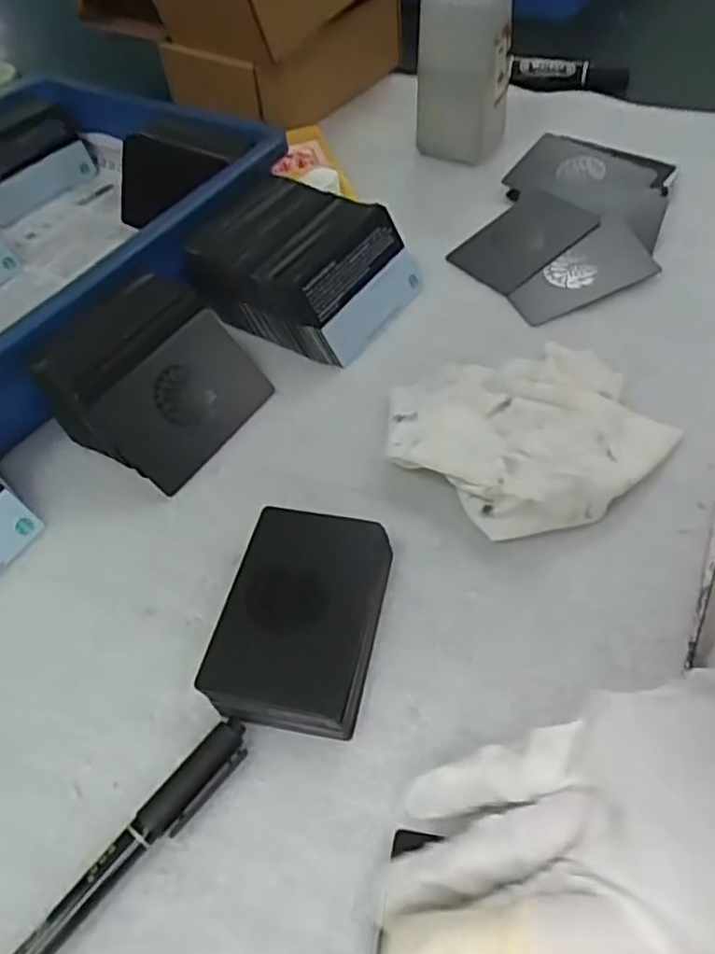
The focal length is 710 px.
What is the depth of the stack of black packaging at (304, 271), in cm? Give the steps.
Edge pixels: (206, 221), (405, 306)
Actual span: about 12.5 cm
Span in the image = sqrt((405 - 206)^2 + (306 - 221)^2) = 216 px
Distance from the camera = focal length * actual span / span in the image = 710 * 12.5 / 216 = 41.1 cm
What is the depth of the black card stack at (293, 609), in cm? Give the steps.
Edge pixels: (318, 513), (269, 726)
Actual span: about 8.9 cm
Span in the image = sqrt((318 - 269)^2 + (726 - 513)^2) = 219 px
Distance from the camera = focal length * actual span / span in the image = 710 * 8.9 / 219 = 28.9 cm
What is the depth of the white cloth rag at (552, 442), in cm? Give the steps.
Edge pixels: (386, 442), (678, 442)
Actual span: about 14.2 cm
Span in the image = 678 - 386 = 292 px
Distance from the camera = focal length * actual span / span in the image = 710 * 14.2 / 292 = 34.5 cm
